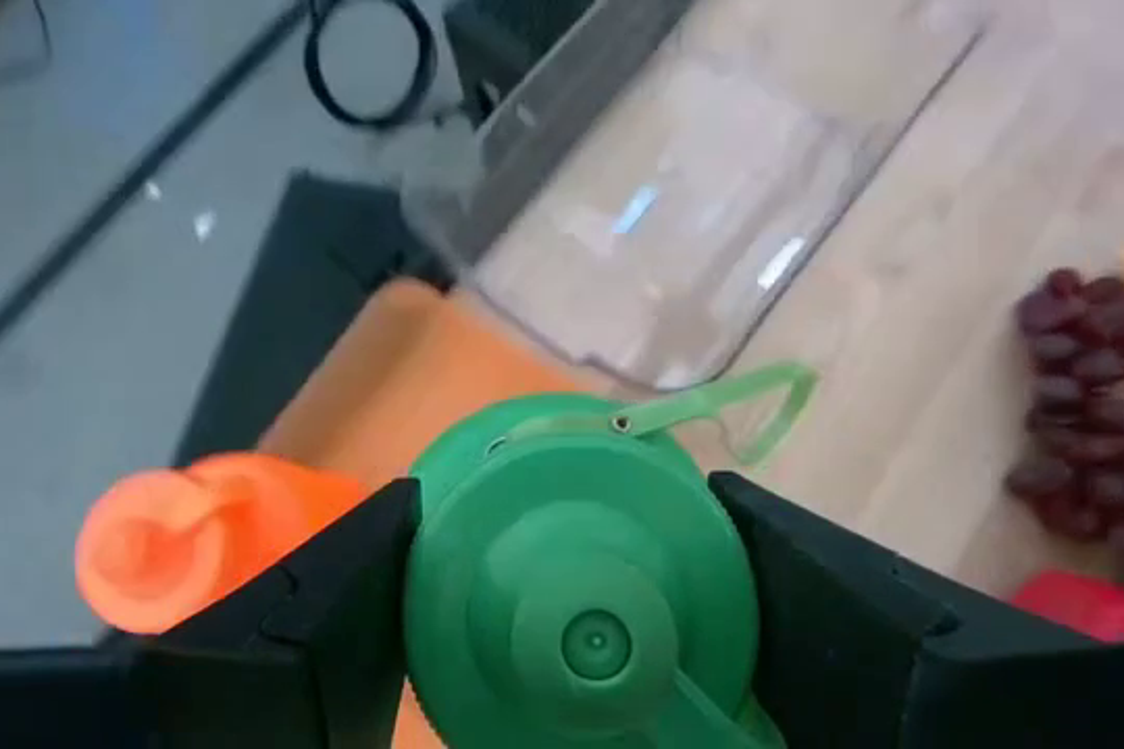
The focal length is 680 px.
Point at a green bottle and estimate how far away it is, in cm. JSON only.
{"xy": [581, 610], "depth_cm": 7.4}
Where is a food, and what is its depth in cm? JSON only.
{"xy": [1085, 475], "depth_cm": 29.7}
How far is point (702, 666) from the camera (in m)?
0.08
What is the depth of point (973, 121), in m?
0.39
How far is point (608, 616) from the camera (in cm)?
7.5
